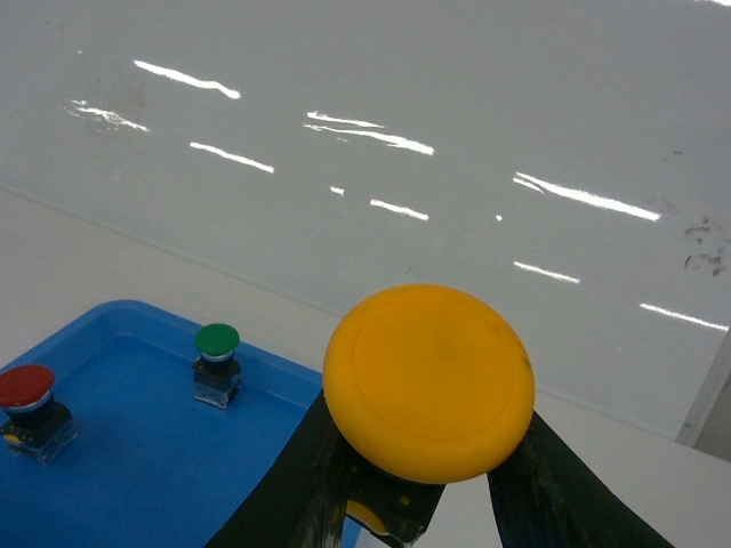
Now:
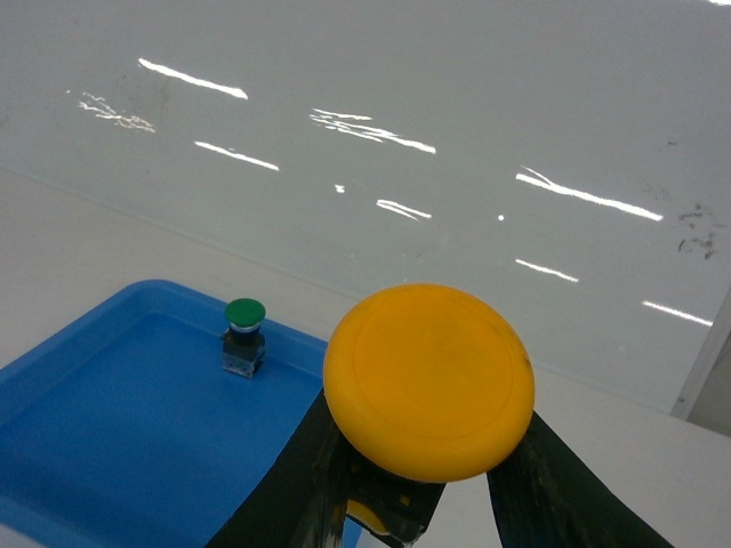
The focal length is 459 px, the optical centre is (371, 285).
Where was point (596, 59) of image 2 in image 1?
[597, 64]
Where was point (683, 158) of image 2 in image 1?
[689, 168]
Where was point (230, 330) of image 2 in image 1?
[201, 358]
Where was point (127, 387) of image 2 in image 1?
[88, 421]
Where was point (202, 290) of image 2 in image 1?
[178, 309]
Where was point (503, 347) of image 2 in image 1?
on the gripper
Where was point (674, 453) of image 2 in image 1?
[682, 485]
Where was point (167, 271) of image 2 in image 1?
[141, 288]
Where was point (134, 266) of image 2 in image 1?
[105, 283]
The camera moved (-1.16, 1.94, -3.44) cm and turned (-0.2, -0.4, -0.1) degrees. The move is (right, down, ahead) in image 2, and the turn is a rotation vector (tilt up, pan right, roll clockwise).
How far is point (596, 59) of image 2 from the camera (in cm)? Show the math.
Match in image 1: (597, 64)
Lens distortion: small
Corrected for the turn = (597, 64) rotated by (0.2, 0.4, 0.1) degrees = (602, 62)
Disparity in x = 602 − 596 = 6 px, too small to triangulate
Depth by eye ≈ 51.4 cm
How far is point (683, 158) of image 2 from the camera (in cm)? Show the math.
Match in image 1: (689, 168)
Lens distortion: small
Corrected for the turn = (689, 168) rotated by (0.2, 0.4, 0.1) degrees = (694, 166)
Disparity in x = 694 − 683 = 11 px
Pixels from centre = 694 − 371 = 323 px
Depth = (focal length × move right − pixels from centre × move ahead) ÷ disparity = (459 × (-1.16) − 323 × (-3.44)) ÷ 11 = (-532.44 − (-1111.12)) ÷ 11 = 578.68 ÷ 11 = 52.6 cm
